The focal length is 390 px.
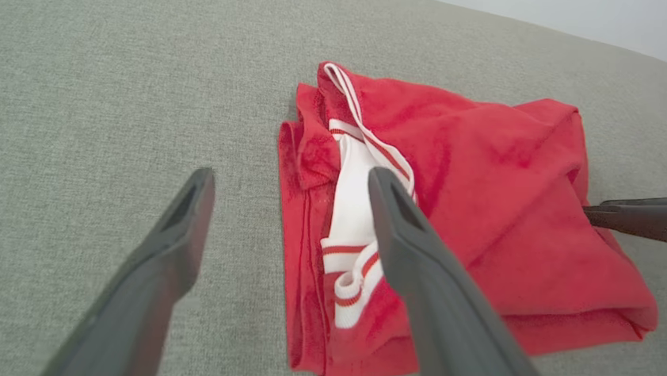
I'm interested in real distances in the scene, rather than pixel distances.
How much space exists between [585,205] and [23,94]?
0.360 meters

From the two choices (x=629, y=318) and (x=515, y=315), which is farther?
(x=629, y=318)

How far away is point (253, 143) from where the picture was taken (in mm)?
221

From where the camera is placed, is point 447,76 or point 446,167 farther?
point 447,76

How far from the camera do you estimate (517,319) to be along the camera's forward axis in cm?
21.3

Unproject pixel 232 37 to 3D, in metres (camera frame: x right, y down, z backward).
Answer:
(-0.075, -0.110, -0.268)

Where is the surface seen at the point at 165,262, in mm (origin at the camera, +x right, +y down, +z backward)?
(-33, 15, -75)

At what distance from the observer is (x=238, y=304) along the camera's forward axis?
0.177 m

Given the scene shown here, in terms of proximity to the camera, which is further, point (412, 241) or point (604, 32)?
point (604, 32)

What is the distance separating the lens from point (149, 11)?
0.259m

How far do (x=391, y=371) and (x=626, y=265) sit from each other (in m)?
0.143

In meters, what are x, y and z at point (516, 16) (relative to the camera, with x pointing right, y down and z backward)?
(0.328, -0.309, -0.699)

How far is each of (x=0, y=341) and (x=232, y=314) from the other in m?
0.092

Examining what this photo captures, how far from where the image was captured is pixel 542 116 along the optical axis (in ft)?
0.851

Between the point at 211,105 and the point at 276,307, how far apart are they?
0.123m

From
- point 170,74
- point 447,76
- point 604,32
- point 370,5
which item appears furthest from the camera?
point 604,32

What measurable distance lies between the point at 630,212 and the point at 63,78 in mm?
341

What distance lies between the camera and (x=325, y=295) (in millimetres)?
181

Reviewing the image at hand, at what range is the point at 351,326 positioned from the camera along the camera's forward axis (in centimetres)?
16.6

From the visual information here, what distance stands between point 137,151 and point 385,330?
0.490 ft

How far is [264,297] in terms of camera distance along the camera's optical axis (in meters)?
0.183

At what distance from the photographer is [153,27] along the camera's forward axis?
251 millimetres

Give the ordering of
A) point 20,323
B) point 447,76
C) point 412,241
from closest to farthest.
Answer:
1. point 412,241
2. point 20,323
3. point 447,76
